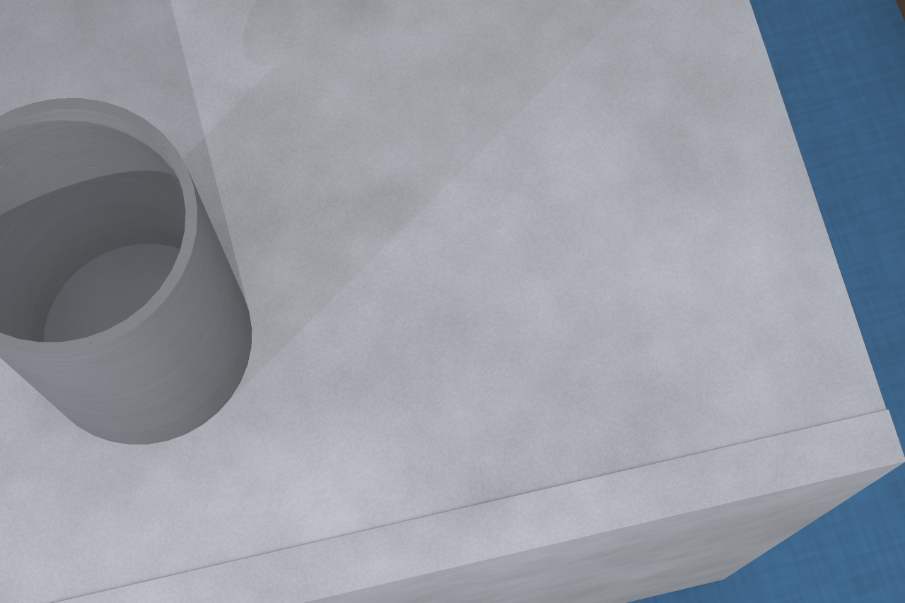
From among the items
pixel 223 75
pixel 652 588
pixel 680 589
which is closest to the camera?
pixel 223 75

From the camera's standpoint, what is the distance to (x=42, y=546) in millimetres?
441

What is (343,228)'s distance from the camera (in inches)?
18.65

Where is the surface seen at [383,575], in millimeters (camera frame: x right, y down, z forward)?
(-21, 84, 438)

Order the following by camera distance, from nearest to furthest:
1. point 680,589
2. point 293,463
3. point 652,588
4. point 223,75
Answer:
point 293,463, point 223,75, point 652,588, point 680,589

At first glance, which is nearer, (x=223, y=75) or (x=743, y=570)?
(x=223, y=75)

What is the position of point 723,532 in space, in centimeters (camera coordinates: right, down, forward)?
(10.0, 8.6, 52.6)

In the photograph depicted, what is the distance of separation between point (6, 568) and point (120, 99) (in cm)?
16.1

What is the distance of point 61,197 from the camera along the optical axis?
41.8 centimetres

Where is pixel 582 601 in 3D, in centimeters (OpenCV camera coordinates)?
(6.1, 14.2, 67.4)

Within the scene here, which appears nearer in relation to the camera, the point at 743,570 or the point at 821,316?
the point at 821,316

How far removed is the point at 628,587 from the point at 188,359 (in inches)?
12.82

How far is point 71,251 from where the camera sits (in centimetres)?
45.1

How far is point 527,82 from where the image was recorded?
490 millimetres

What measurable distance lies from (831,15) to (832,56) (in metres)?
0.027

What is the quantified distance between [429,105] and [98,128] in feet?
0.456

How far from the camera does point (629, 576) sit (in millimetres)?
606

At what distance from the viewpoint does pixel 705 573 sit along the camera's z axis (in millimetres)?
684

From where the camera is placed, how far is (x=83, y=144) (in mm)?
392

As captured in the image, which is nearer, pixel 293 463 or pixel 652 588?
pixel 293 463

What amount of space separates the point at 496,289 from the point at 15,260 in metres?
0.151

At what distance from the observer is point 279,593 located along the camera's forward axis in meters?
0.437

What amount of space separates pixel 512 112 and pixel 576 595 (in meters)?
0.247
